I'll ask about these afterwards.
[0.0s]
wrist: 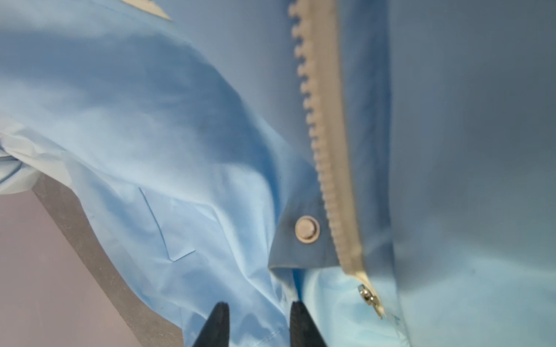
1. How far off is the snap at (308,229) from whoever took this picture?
4.3 inches.
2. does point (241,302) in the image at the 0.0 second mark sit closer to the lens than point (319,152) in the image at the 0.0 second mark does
No.
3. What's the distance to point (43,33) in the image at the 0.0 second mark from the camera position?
4.4 inches.
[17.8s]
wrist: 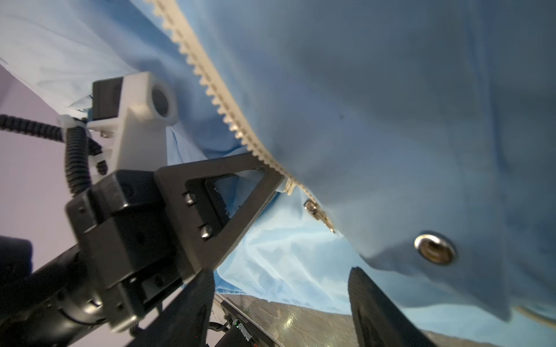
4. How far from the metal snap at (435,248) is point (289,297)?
7.4 inches.
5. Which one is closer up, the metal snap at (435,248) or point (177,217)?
The metal snap at (435,248).
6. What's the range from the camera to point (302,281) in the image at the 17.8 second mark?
7.0 inches.
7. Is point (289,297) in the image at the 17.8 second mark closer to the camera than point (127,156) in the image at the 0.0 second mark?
No.
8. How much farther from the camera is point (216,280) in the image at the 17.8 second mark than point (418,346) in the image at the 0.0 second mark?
7.0 inches.
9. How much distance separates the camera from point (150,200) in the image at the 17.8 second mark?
4.2 inches.
